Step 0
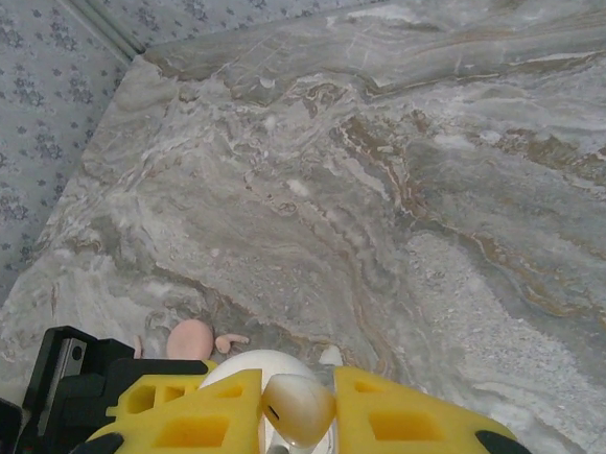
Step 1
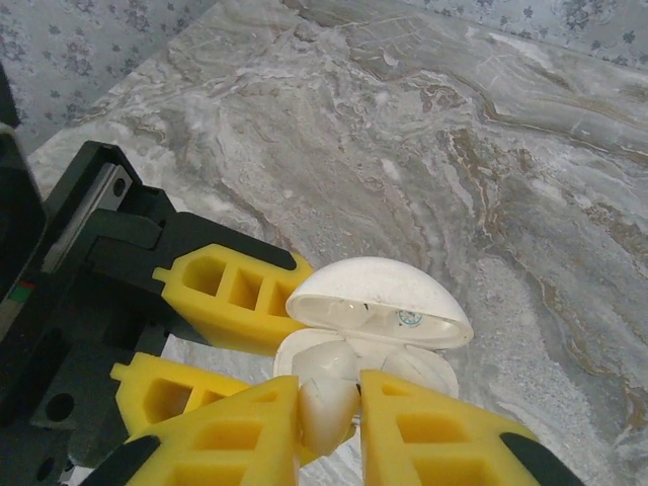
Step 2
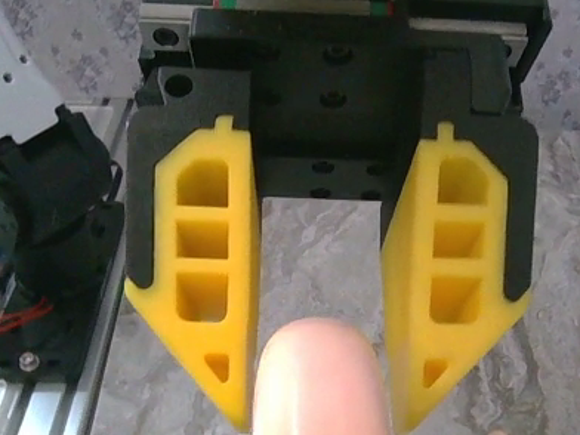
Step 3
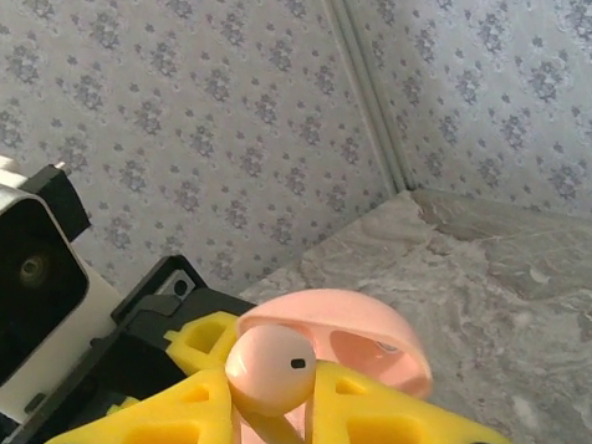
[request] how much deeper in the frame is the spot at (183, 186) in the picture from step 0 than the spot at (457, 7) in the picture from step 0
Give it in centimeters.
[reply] 7.4 centimetres
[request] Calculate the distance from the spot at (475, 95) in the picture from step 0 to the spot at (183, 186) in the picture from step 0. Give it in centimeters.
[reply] 34.8 centimetres
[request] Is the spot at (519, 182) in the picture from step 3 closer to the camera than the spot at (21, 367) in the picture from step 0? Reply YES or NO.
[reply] NO
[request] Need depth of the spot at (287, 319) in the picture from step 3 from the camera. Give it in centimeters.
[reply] 11.3 centimetres
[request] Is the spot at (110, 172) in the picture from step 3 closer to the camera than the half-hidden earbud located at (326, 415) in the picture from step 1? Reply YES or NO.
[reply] NO
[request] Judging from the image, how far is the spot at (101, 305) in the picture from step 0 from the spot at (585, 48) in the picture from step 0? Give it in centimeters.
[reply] 56.5 centimetres
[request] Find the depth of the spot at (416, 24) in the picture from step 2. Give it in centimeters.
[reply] 13.6 centimetres
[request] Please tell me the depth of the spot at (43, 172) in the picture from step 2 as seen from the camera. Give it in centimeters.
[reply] 39.0 centimetres
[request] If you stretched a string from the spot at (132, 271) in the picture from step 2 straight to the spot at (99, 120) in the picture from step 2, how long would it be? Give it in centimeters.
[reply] 61.7 centimetres
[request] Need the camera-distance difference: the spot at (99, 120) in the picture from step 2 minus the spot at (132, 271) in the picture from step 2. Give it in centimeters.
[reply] 57.4 centimetres
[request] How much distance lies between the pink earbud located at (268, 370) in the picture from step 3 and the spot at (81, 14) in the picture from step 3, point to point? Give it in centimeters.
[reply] 68.2 centimetres
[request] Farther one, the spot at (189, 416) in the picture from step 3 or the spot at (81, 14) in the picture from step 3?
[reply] the spot at (81, 14) in the picture from step 3
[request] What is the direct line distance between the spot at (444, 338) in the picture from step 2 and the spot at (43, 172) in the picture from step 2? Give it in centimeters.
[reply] 33.9 centimetres
